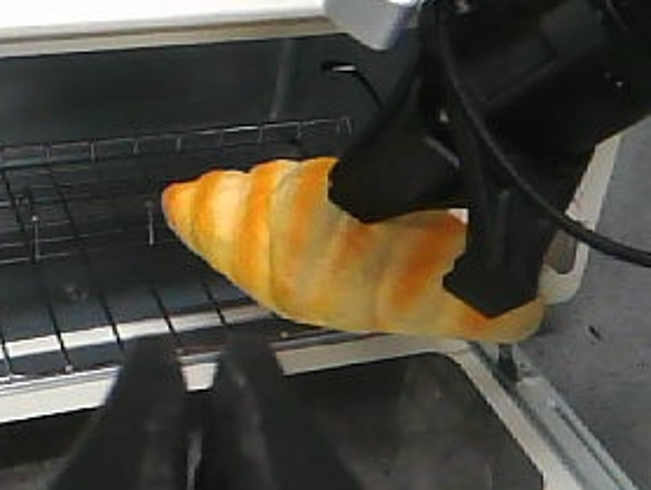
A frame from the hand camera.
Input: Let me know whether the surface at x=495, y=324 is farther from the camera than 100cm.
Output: no
